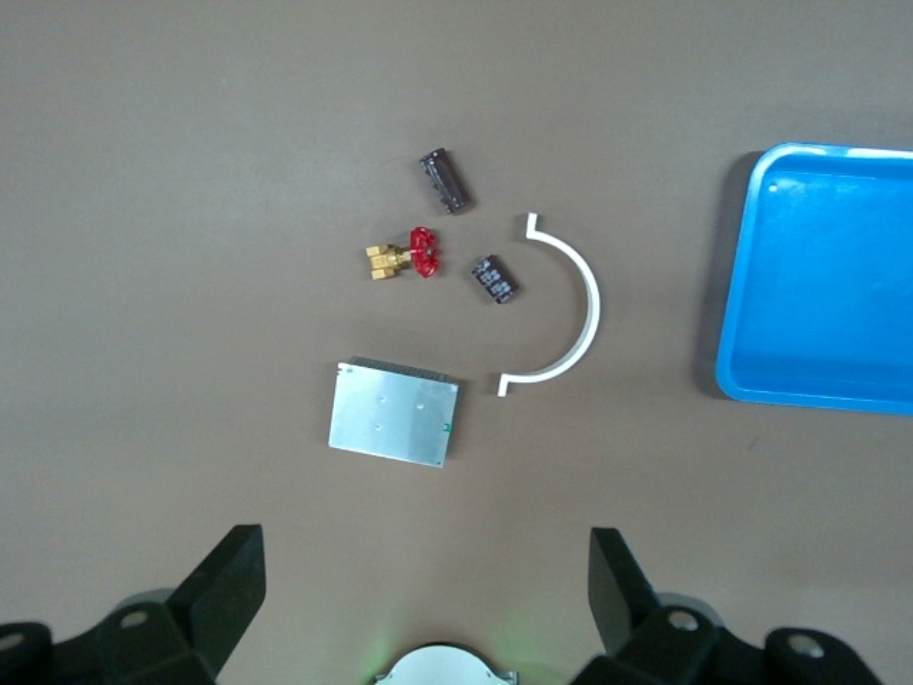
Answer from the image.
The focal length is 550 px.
Give the lateral move that would center the gripper on the red valve. Report lengths in centimetres.
2.9 cm left
